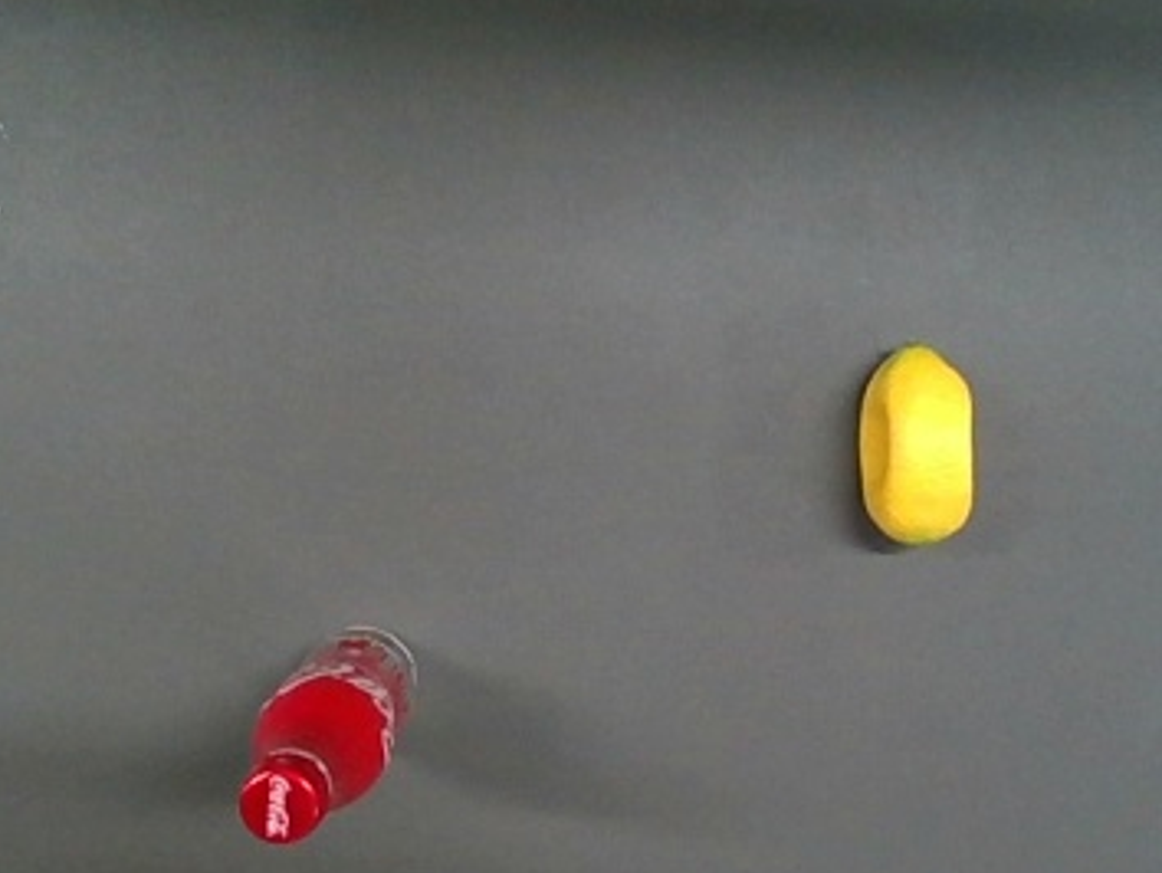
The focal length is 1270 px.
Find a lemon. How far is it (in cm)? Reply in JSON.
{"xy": [914, 444], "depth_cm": 53.1}
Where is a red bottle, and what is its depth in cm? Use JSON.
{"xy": [320, 743], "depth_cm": 44.2}
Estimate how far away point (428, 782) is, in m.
0.60
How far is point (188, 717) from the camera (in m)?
0.60
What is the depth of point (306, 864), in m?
0.61
